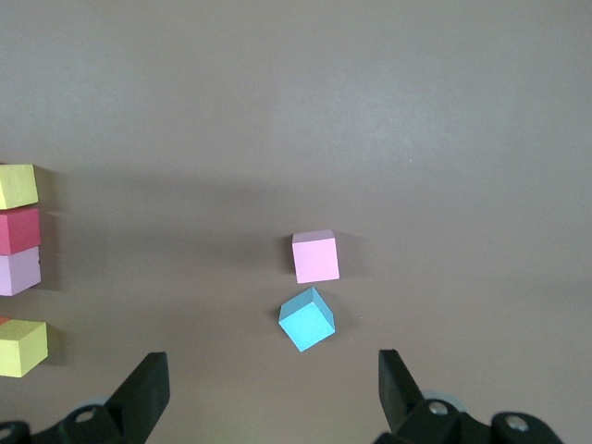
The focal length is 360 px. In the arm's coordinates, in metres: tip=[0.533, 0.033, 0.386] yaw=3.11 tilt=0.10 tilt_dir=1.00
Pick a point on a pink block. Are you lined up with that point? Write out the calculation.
Pink block: pixel (315, 249)
Spot straight below the gripper: (301, 212)
Gap right in the image ~ 0.021 m
Gap up in the image ~ -0.041 m
Image right, in the arm's axes = (cos(yaw), sin(yaw)) = (cos(3.11), sin(3.11)) = (-1.000, 0.032)
Image up, in the arm's axes = (-sin(yaw), cos(yaw)) = (-0.032, -1.000)
Move = gap right * image right + gap up * image up = 0.021 * (-1.000, 0.032) + (-0.041) * (-0.032, -1.000) = (-0.020, 0.042) m
Goal = tip + move = (0.533, 0.033) + (-0.020, 0.042) = (0.513, 0.075) m
Length of the move = sqrt((-0.020)**2 + 0.042**2) = 0.047 m
Lined up (within 0.02 m)? 0.047 >= 0.02, so no
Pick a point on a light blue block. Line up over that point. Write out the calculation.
Light blue block: pixel (307, 321)
Spot straight below the gripper: (301, 212)
Gap right in the image ~ 0.010 m
Gap up in the image ~ -0.152 m
Image right, in the arm's axes = (cos(yaw), sin(yaw)) = (cos(3.11), sin(3.11)) = (-1.000, 0.032)
Image up, in the arm's axes = (-sin(yaw), cos(yaw)) = (-0.032, -1.000)
Move = gap right * image right + gap up * image up = 0.010 * (-1.000, 0.032) + (-0.152) * (-0.032, -1.000) = (-0.005, 0.152) m
Goal = tip + move = (0.533, 0.033) + (-0.005, 0.152) = (0.528, 0.185) m
Length of the move = sqrt((-0.005)**2 + 0.152**2) = 0.152 m
Lined up before the move (within 0.02 m)? 0.152 >= 0.02, so no
